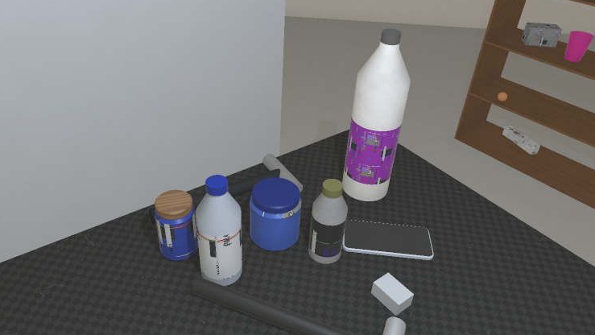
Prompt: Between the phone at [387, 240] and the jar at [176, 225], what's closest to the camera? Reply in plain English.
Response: The jar is the nearer one.

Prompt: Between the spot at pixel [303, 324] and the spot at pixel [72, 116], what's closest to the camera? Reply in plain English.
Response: The spot at pixel [303, 324] is the nearer one.

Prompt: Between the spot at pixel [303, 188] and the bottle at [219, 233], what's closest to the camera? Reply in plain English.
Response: The bottle at [219, 233] is the nearer one.

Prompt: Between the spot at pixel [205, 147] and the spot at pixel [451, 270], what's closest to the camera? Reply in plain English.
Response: The spot at pixel [451, 270] is the nearer one.

